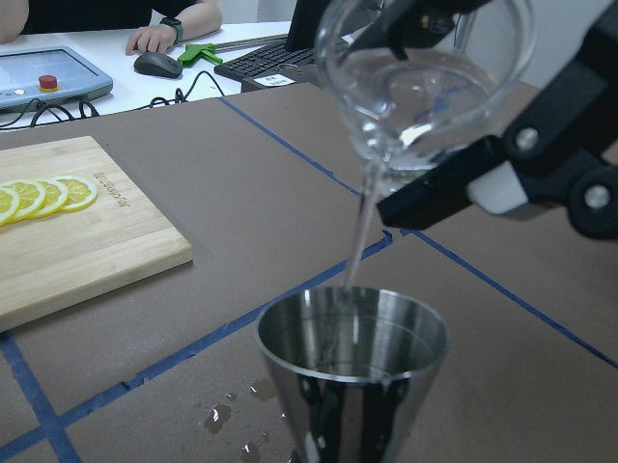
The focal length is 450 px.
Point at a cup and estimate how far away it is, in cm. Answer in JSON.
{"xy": [417, 82], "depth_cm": 11.5}
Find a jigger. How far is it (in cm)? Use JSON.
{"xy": [354, 354], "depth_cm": 14.4}
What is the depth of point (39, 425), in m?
0.283
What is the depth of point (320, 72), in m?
0.116
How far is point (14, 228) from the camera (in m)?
0.392
